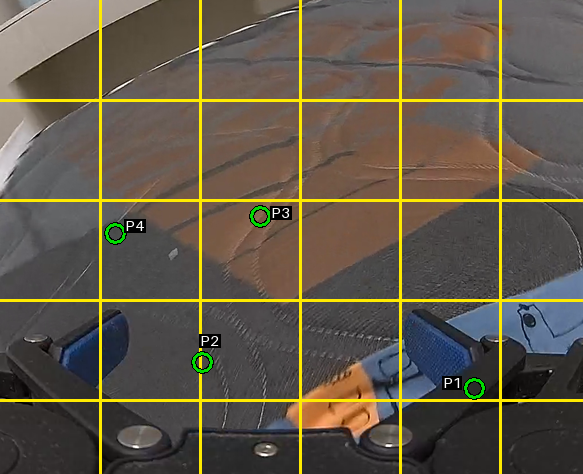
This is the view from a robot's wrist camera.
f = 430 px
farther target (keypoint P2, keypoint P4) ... keypoint P4
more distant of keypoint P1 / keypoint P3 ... keypoint P3
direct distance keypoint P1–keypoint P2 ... 21.9 centimeters
